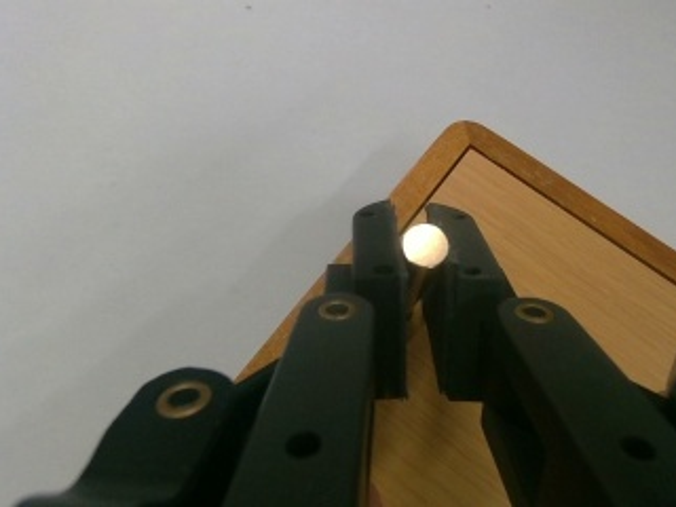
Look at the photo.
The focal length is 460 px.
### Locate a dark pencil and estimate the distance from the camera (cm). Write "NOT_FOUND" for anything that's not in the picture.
NOT_FOUND

### I want to know how far the point at (385, 47) is from the point at (419, 136). (in cm) A rough figure will do. Digits only.
5

### Compute the depth of the point at (440, 330) in camera coordinates. (in cm) A rough figure will do. Digits only.
9

### Is a small pale peg in the frame?
yep

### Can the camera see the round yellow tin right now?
nope

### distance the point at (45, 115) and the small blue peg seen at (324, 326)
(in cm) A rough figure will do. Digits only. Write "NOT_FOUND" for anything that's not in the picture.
NOT_FOUND

